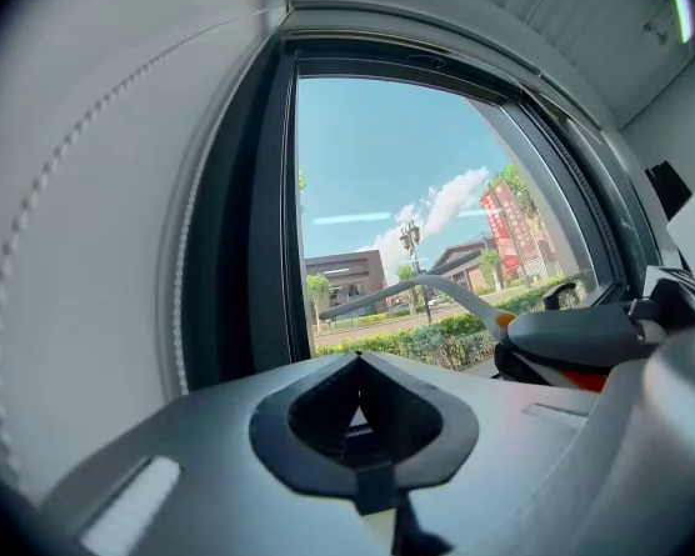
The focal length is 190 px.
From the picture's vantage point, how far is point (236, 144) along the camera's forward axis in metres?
0.153

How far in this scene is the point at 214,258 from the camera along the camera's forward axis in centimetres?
12.5

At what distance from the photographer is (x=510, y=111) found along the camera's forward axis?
0.390m

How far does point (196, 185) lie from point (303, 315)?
5.49 inches

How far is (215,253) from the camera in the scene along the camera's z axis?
127 millimetres

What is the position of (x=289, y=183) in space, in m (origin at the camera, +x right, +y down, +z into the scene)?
(-0.066, -0.104, 0.191)

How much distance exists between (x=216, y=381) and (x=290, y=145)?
260 millimetres

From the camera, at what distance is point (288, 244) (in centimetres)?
16.9

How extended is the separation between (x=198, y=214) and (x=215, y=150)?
0.072 meters

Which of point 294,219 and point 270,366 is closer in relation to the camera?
point 270,366

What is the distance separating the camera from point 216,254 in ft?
0.417

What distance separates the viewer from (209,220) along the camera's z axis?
0.413 feet

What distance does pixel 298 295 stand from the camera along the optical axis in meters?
0.164

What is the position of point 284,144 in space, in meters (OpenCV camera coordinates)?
(-0.076, -0.154, 0.185)

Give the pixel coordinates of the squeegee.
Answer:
[390,294]
